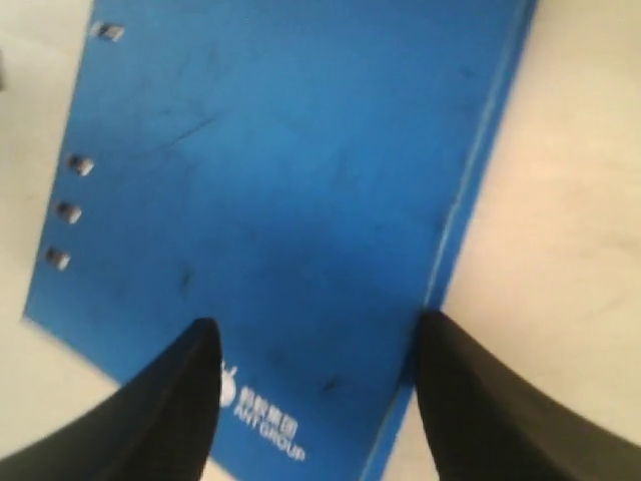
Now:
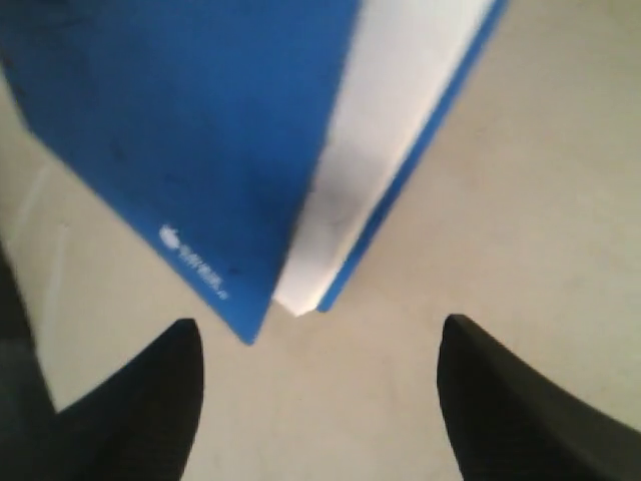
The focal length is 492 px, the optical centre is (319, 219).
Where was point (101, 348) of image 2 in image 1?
out of view
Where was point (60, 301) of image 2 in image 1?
out of view
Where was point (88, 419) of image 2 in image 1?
on the gripper
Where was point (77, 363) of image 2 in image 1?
out of view
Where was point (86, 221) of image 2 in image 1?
out of view
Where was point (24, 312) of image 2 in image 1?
out of view
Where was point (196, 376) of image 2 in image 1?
on the gripper
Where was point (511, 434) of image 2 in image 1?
on the gripper
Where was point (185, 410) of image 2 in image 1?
on the gripper
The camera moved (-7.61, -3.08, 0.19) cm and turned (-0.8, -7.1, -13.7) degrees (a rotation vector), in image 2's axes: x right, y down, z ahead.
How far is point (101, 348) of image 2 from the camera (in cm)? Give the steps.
Same point in image 1: out of view, so can't triangulate
Estimated depth ≈ 32.7 cm
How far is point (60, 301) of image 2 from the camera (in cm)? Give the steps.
Same point in image 1: out of view, so can't triangulate
Estimated depth ≈ 37.4 cm
